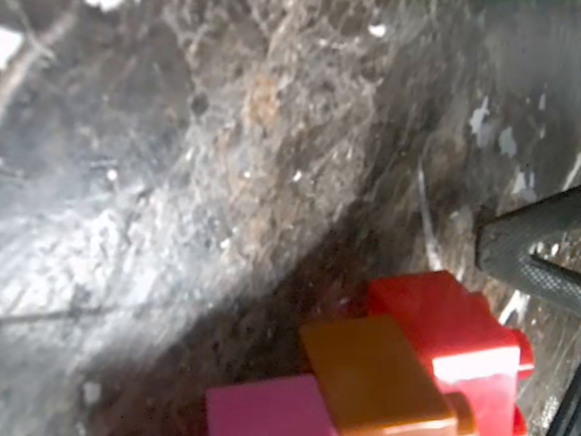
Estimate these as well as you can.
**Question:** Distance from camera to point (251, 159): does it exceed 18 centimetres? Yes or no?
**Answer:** No

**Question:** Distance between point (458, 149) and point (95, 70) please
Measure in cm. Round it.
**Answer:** 11 centimetres

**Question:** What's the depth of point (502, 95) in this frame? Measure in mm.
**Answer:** 180 millimetres

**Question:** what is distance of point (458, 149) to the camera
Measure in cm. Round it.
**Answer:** 16 centimetres

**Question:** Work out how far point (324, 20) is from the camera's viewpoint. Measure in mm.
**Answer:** 112 millimetres

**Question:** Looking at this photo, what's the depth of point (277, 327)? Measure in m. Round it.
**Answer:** 0.12 metres

